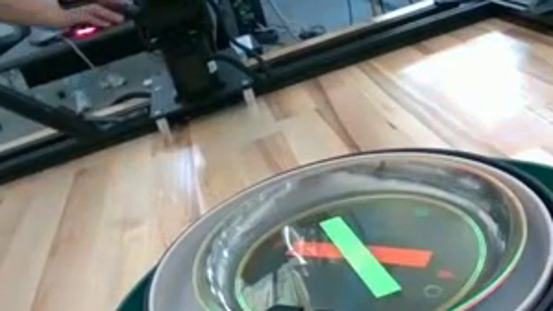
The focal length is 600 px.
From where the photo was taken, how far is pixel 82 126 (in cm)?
74.0

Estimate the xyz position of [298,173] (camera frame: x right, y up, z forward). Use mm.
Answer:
(13, -12, 374)

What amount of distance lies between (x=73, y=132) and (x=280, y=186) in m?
0.446

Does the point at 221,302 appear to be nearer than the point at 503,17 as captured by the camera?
Yes

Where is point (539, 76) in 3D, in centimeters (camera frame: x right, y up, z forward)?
(24.0, 7.0, 56.3)

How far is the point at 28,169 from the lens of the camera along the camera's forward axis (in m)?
0.738

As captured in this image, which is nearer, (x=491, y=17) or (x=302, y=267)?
(x=302, y=267)

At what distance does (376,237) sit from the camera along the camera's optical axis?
311 mm

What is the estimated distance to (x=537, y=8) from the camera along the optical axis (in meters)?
0.673

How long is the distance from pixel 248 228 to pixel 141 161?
349 millimetres

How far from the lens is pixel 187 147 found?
2.170ft

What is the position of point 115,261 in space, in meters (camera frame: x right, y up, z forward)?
(-0.129, -0.086, 0.472)

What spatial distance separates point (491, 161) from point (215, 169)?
0.309 meters

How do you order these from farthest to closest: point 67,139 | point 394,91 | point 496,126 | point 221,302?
1. point 67,139
2. point 394,91
3. point 496,126
4. point 221,302

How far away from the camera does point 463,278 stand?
0.259 meters

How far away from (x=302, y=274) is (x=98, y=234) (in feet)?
0.934

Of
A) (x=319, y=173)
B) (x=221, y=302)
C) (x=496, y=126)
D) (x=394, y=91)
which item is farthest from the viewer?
(x=394, y=91)

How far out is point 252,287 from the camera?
11.82 inches

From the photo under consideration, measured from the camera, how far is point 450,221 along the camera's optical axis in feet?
0.997

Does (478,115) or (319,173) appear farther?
(478,115)

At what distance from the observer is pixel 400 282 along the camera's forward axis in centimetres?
27.4

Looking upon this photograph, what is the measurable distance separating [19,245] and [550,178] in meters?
0.464

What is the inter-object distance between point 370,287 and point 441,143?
0.825 ft
